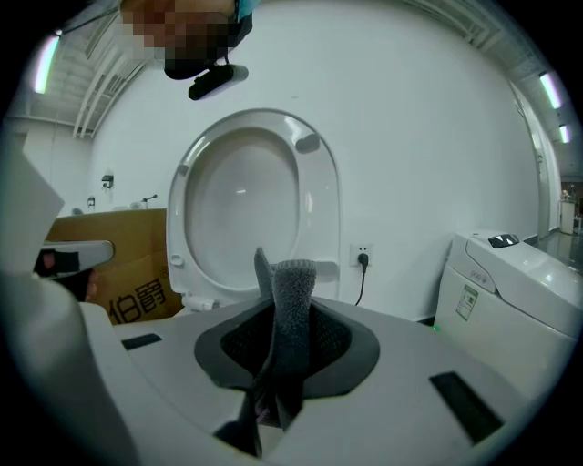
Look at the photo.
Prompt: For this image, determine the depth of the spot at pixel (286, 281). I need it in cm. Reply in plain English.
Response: The scene depth at the spot at pixel (286, 281) is 8.3 cm.

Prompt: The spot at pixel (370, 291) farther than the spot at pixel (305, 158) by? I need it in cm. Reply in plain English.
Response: How much farther the spot at pixel (370, 291) is than the spot at pixel (305, 158) from the camera: 24.3 cm.

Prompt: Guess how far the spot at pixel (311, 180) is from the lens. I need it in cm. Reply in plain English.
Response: The depth of the spot at pixel (311, 180) is 20.0 cm.

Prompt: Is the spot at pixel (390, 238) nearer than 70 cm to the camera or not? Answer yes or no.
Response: yes

